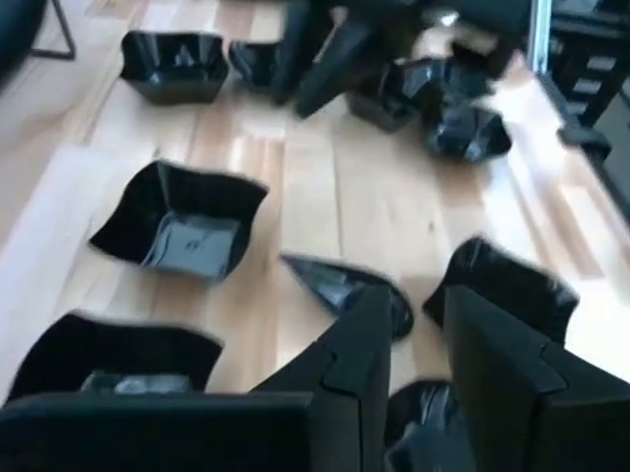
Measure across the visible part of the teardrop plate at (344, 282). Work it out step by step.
True size ~ 3.7 cm
Opposite edges: (337, 315), (357, 267)
Size in the image = sqrt((357 - 337)**2 + (315 - 267)**2) = 52 px
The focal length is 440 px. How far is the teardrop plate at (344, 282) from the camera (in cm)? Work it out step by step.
Distance from the camera = focal length * true size / size in the image = 440 * 3.7 / 52 = 31.3 cm
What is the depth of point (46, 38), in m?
0.435
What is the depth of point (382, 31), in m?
0.229
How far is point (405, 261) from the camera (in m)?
0.337
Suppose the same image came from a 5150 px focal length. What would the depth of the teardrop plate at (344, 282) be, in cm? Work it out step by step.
Distance from the camera = focal length * true size / size in the image = 5150 * 3.7 / 52 = 366.4 cm
